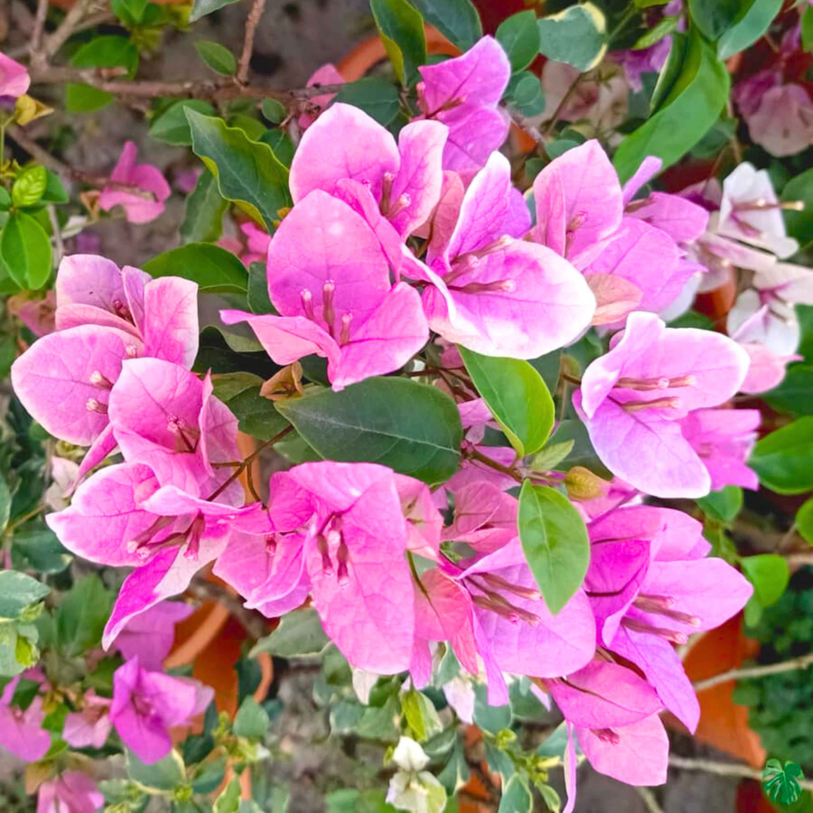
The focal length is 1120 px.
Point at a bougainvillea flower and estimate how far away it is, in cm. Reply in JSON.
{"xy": [659, 593], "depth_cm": 27.3}
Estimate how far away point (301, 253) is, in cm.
24.2
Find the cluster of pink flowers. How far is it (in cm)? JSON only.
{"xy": [376, 333], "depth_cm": 24.0}
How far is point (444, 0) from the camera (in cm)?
32.3
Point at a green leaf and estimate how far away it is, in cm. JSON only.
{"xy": [382, 426], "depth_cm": 25.4}
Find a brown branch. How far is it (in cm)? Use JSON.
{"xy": [172, 88], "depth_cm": 37.3}
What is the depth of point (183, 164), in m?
0.538
